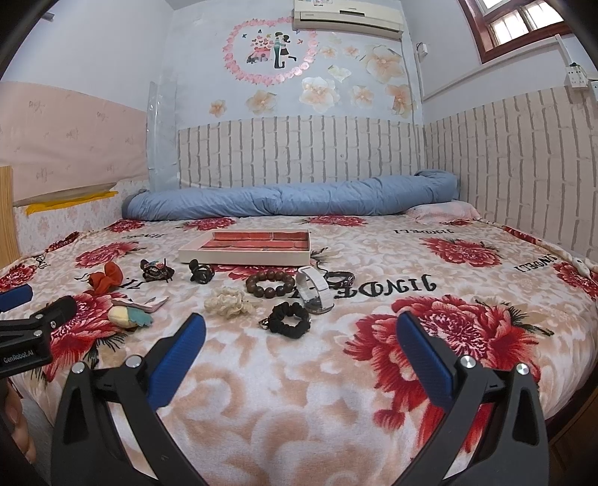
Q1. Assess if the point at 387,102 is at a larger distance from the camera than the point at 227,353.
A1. Yes

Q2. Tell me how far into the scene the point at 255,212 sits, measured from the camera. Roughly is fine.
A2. 1150 mm

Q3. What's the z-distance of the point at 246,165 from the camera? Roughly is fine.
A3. 1502 mm

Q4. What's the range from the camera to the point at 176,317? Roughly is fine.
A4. 312 mm

